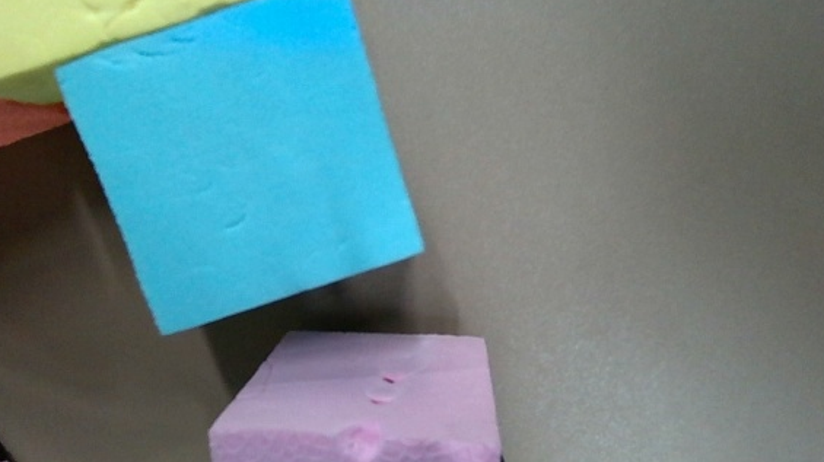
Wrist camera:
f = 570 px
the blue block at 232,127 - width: 5.9 cm
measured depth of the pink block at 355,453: 11.4 cm
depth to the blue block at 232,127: 11.4 cm
